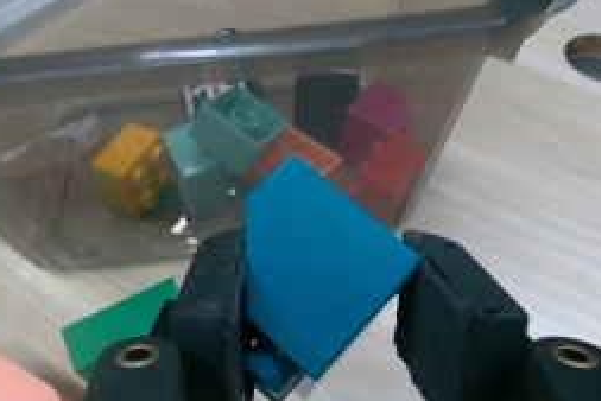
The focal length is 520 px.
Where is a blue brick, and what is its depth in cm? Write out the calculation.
Location: (329, 264)
Endpoints: (245, 210), (369, 320)
Apparent size = √((369 − 245)² + (320 − 210)²) = 166 px
Actual size ≈ 2.9 cm
Distance = focal length × actual size ÷ apparent size = 520 × 2.9 ÷ 166 = 9.1 cm
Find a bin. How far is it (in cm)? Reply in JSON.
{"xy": [96, 86], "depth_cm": 13.6}
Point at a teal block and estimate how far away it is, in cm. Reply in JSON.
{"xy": [236, 124], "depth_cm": 17.1}
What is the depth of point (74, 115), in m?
0.158
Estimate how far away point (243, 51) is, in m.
0.136
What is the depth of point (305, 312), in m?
0.088
